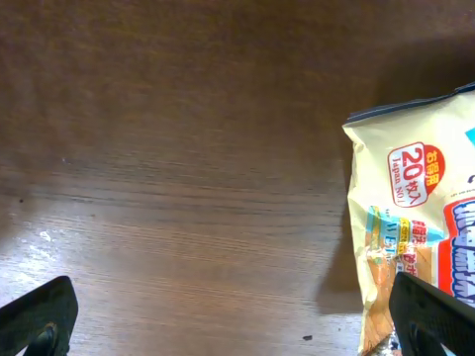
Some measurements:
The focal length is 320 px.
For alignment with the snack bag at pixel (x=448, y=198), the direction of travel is right.
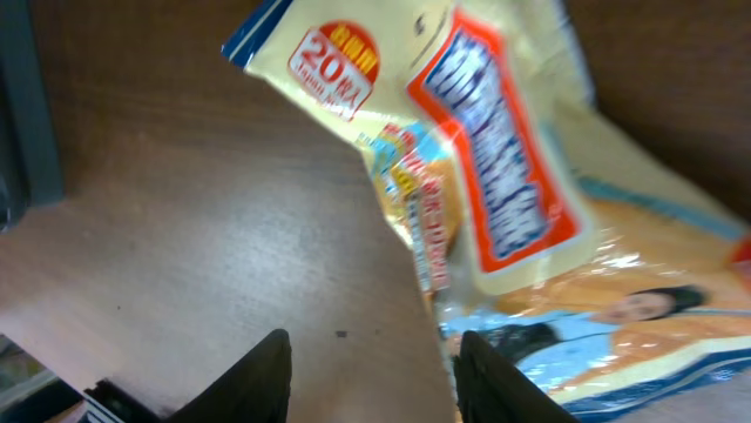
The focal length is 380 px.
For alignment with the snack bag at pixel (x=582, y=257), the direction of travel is right.
